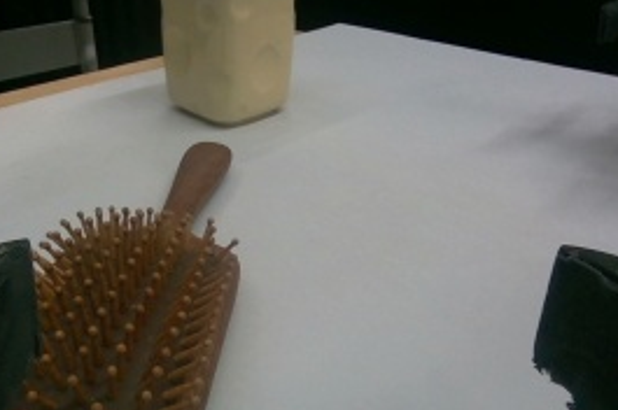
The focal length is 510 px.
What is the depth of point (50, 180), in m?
0.320
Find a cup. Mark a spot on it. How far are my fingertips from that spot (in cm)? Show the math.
Where the fingertips would meet: at (283, 276), depth ≈ 11.4 cm
Cup: at (229, 33), depth ≈ 34.7 cm
Ahead = object depth - fingertip depth = 34.7 - 11.4 = 23.3 cm
Right of the fingertips ≈ -1.7 cm
Down from the fingertips ≈ -15.1 cm
Straight-line distance = √(ahead² + right² + down²) = √(23.3² + (-1.7)² + (-15.1)²) = 27.8 cm
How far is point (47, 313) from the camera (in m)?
0.172
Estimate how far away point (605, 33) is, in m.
0.339
